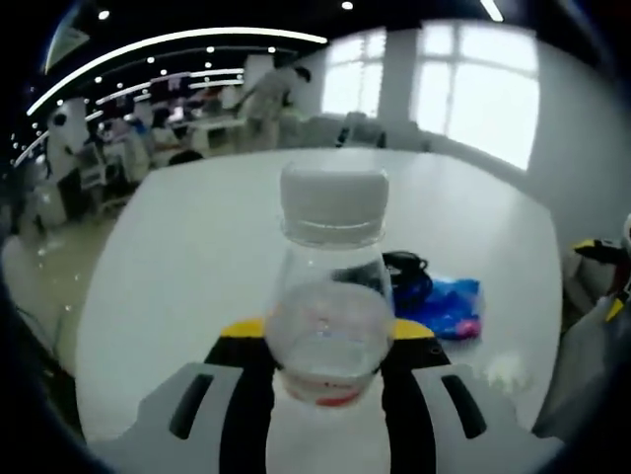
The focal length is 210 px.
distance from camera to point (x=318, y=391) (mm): 75
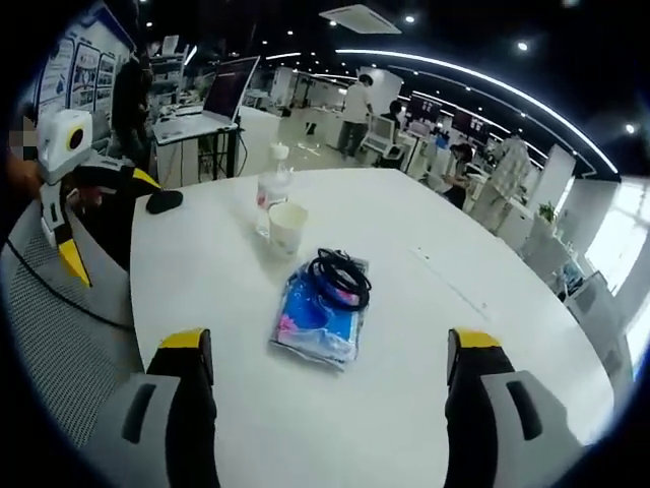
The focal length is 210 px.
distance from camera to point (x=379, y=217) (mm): 597
